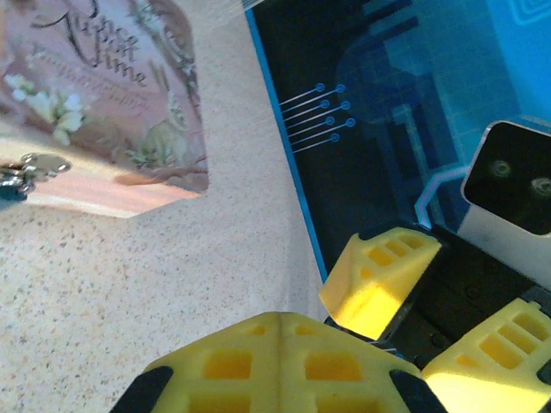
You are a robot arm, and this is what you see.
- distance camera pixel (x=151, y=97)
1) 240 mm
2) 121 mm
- 1
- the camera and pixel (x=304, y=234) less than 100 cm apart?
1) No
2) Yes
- 2
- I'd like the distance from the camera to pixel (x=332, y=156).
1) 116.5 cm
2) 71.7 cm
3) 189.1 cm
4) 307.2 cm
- 2
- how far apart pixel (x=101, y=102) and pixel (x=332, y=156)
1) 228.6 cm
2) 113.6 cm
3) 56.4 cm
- 3
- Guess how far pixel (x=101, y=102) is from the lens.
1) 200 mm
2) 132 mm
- 1
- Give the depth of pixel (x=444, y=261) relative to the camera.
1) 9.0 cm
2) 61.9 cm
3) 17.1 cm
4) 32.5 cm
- 3
